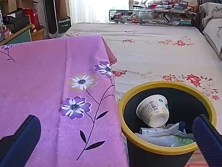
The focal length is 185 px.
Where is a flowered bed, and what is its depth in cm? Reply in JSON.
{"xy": [163, 52], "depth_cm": 175.6}
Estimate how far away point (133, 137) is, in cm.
34.2
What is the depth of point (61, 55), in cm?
54.6
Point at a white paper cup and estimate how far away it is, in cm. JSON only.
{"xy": [153, 110], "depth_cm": 46.8}
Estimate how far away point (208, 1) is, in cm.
212.1
